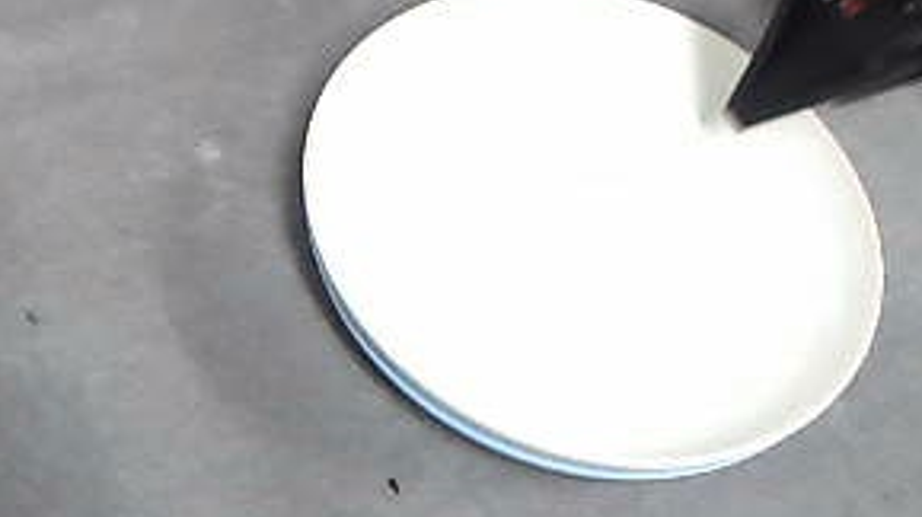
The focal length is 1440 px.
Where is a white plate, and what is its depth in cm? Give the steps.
Pixel: (614, 282)
Endpoints: (371, 36), (796, 426)
Apparent size = sqrt((796 - 371)^2 + (426 - 36)^2) = 577 px
True size ≈ 20.3 cm
Depth = focal length * true size / apparent size = 1440 * 20.3 / 577 = 50.7 cm
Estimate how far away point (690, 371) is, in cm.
48.8
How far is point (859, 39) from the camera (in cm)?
50.0
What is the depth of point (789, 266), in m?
0.519
